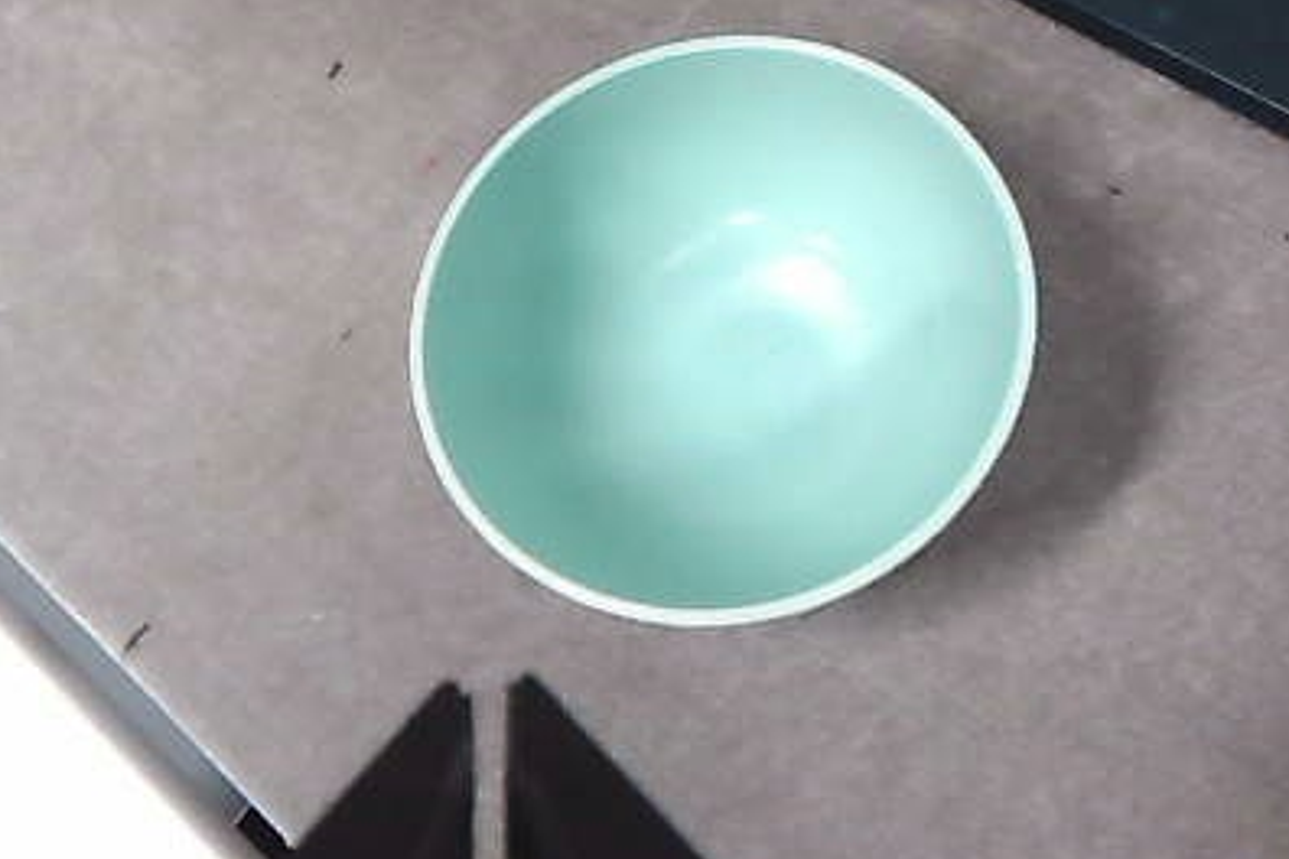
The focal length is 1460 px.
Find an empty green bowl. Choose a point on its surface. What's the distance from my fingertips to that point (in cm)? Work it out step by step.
Where the fingertips would meet: pixel (493, 728), depth ≈ 12.3 cm
Empty green bowl: pixel (724, 333), depth ≈ 33.8 cm
Forward = object depth − fingertip depth = 33.8 − 12.3 = 21.5 cm
Right of the fingertips ≈ 5.5 cm
Down from the fingertips ≈ -4.0 cm
Total distance = √(forward² + right² + down²) = √(21.5² + 5.5² + (-4.0)²) = 22.5 cm
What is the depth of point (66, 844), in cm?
35.0
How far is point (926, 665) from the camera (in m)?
0.303
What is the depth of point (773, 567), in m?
0.300
